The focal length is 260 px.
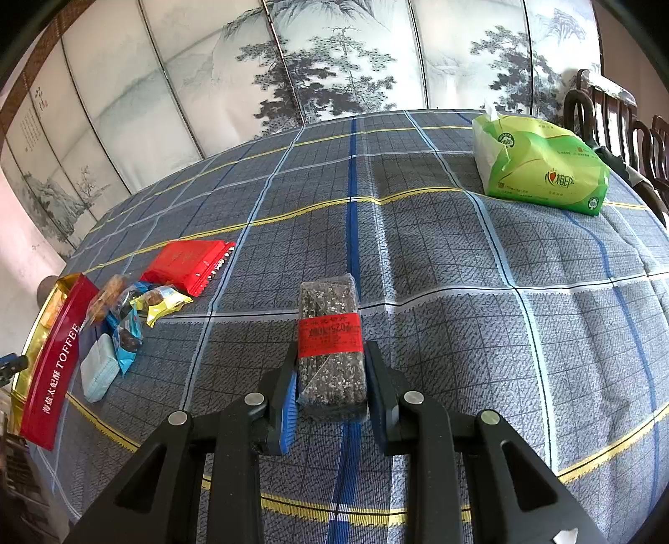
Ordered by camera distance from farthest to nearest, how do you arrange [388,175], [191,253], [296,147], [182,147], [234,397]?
[182,147]
[296,147]
[388,175]
[191,253]
[234,397]

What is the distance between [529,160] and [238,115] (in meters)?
1.013

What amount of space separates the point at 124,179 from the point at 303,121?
0.977 m

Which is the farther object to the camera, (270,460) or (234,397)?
(234,397)

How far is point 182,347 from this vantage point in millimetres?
158

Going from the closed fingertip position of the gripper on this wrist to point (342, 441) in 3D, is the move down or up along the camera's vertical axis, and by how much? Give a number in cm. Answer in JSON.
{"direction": "down", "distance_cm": 3.4}

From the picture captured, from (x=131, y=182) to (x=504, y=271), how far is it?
149.4 cm

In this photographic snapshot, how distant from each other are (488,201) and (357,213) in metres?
0.109

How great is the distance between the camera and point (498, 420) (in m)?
0.059

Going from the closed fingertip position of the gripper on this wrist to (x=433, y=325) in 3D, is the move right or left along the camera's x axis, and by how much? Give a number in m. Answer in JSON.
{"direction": "right", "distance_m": 0.051}

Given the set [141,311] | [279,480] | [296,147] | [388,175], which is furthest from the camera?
[296,147]

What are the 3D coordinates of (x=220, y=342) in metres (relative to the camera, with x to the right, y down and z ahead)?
(-0.074, 0.038, 0.154)

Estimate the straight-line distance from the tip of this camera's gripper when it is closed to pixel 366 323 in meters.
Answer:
0.024

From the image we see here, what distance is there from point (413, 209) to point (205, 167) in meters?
0.463

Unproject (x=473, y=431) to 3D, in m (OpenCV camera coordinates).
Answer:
(0.043, 0.045, 0.061)

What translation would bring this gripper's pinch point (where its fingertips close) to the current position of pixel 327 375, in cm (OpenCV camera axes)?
(-0.4, -0.2, -3.8)

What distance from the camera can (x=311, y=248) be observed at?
0.626 ft

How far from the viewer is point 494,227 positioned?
15.6cm

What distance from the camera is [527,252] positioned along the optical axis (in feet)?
0.449

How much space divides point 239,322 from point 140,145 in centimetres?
126.0

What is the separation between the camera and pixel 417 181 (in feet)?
0.718

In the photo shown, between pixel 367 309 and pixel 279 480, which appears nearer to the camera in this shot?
pixel 279 480

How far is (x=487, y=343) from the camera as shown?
11.1 centimetres

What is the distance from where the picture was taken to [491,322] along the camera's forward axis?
0.118 meters

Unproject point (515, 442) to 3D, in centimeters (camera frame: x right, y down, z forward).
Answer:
(5.1, 4.5, 4.8)

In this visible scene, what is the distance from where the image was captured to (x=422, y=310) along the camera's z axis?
0.441 feet

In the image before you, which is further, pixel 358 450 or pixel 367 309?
pixel 367 309
